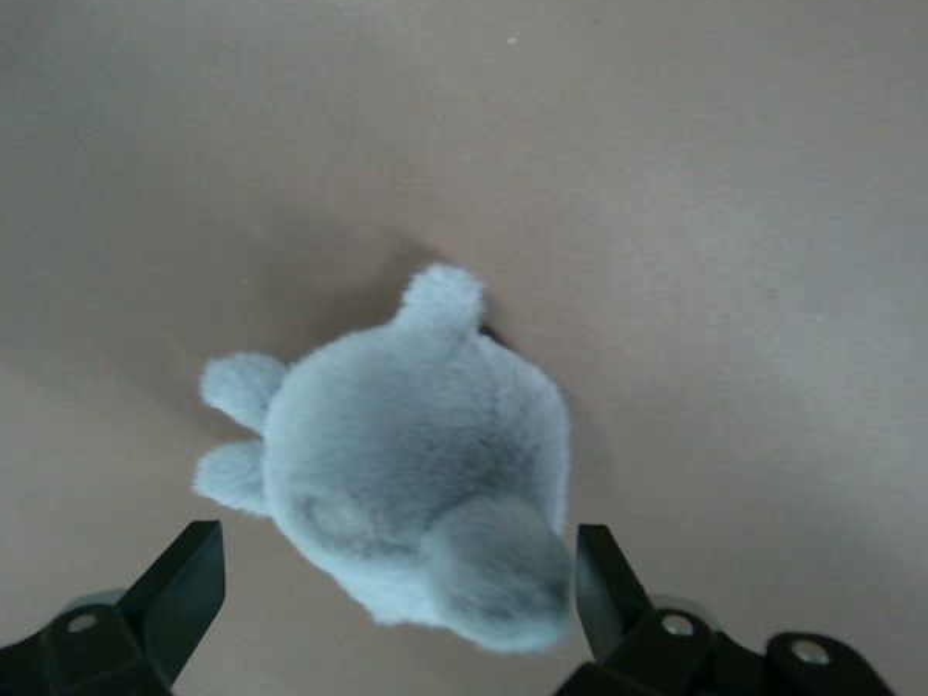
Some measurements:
Using the camera on the wrist, should the hand be nudged up or down to point right at the small grey plush toy at pixel (410, 455)?

Up, toward the small grey plush toy at pixel (410, 455).

